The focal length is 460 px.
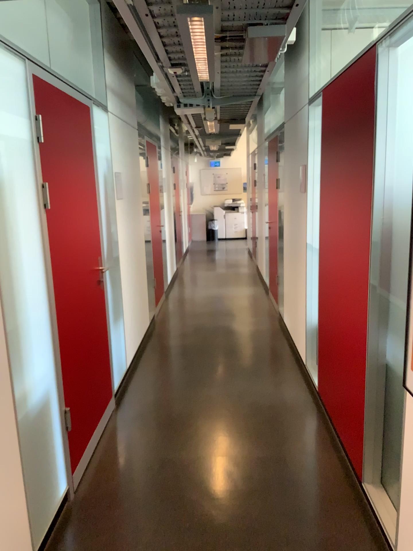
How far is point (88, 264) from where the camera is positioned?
2842mm

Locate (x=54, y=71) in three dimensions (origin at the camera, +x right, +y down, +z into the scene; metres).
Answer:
(-1.10, -1.44, 3.33)

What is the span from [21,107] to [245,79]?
184cm

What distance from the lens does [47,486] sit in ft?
6.86

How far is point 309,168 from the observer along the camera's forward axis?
3.46 m

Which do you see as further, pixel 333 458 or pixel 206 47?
pixel 333 458

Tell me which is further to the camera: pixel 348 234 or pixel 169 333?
pixel 169 333

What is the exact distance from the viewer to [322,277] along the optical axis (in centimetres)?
289

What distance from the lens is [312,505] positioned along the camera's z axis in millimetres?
2277

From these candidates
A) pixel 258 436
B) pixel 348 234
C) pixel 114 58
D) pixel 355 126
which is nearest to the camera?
pixel 355 126

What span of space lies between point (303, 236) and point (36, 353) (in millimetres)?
2399

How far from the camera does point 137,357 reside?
4324mm

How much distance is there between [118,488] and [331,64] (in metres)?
3.10

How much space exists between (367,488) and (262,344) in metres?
2.31

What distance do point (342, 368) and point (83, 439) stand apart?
1543 millimetres

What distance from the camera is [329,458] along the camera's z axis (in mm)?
2641

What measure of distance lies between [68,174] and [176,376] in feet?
6.60

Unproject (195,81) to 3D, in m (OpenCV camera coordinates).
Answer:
(-0.07, -1.33, 3.25)

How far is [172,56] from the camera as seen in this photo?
8.68ft

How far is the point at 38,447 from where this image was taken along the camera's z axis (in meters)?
2.01

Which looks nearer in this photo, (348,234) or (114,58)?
(348,234)

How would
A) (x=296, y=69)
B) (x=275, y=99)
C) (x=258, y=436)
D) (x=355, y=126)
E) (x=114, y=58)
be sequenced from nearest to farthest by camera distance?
(x=355, y=126), (x=258, y=436), (x=114, y=58), (x=296, y=69), (x=275, y=99)

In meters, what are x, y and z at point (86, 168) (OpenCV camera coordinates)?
(-0.74, -0.63, 2.84)
